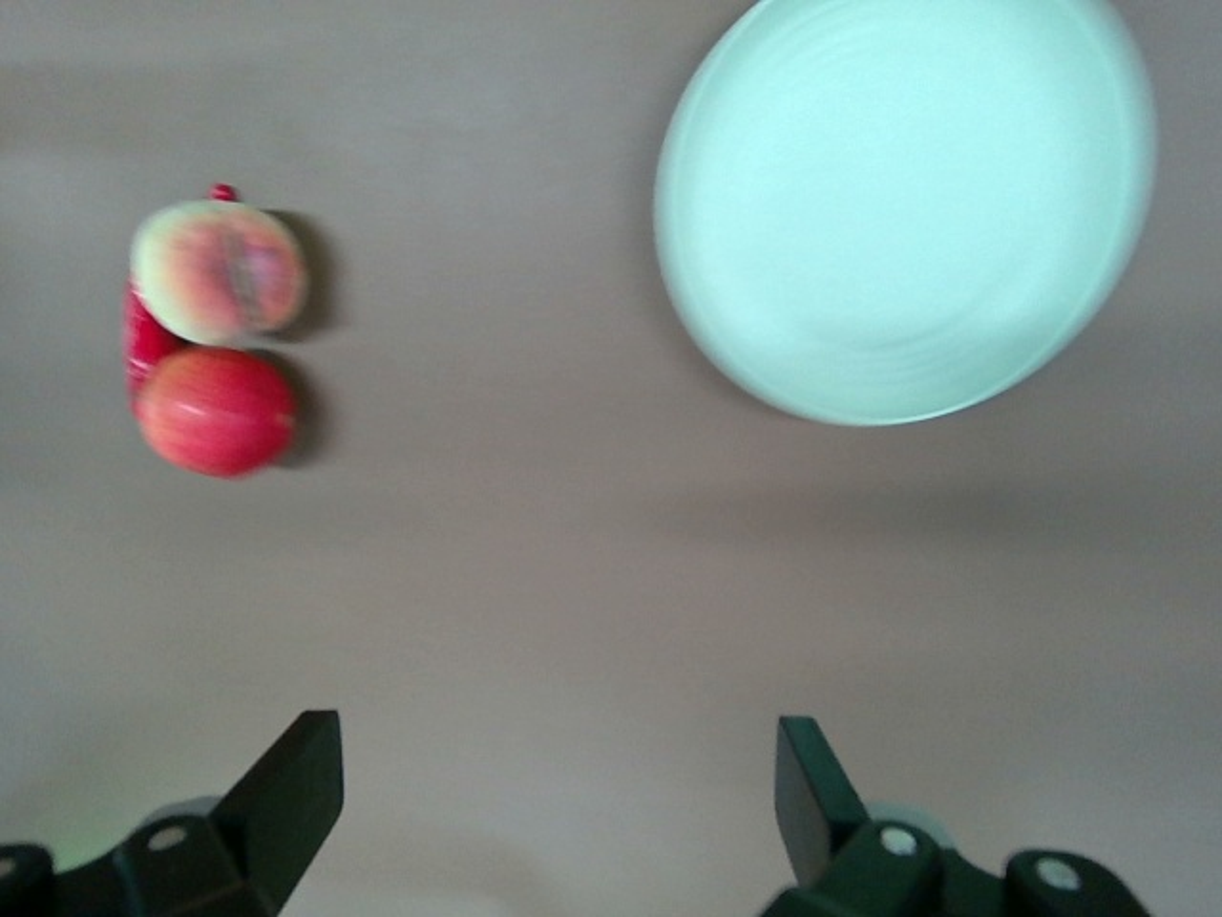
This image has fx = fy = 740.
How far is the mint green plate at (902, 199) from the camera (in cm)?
36.8
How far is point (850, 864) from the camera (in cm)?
10.0
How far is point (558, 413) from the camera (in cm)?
44.6
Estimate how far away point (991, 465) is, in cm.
41.9
